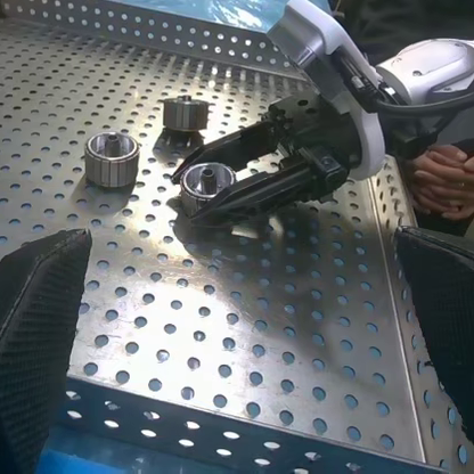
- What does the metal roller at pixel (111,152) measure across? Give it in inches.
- Around 1.3 in
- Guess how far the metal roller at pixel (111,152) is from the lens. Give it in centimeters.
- Around 29.0 cm
